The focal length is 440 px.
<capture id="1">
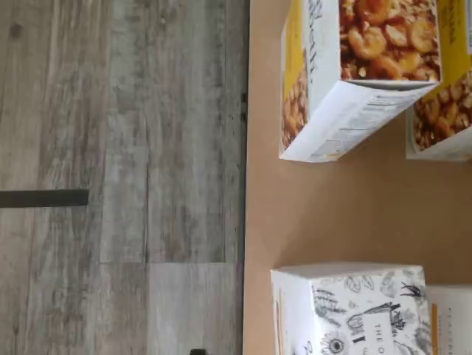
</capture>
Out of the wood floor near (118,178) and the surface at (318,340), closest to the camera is the surface at (318,340).
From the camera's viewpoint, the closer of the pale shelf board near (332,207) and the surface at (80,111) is the pale shelf board near (332,207).
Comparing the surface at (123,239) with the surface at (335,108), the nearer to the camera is the surface at (335,108).
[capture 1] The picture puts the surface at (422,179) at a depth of 44.6cm.
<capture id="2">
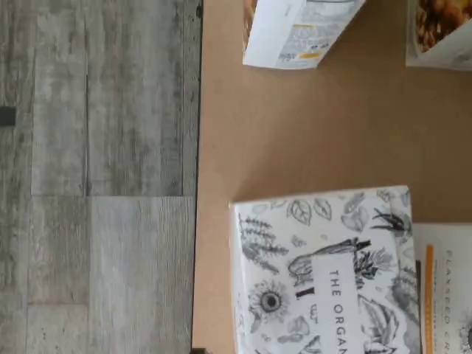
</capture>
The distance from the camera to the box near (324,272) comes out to 15.6cm.
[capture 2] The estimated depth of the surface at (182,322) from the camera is 40.6cm.
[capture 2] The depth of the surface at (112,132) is 40.9cm.
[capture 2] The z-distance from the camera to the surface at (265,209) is 15.9cm.
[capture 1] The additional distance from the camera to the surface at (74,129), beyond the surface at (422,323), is 26.2cm.
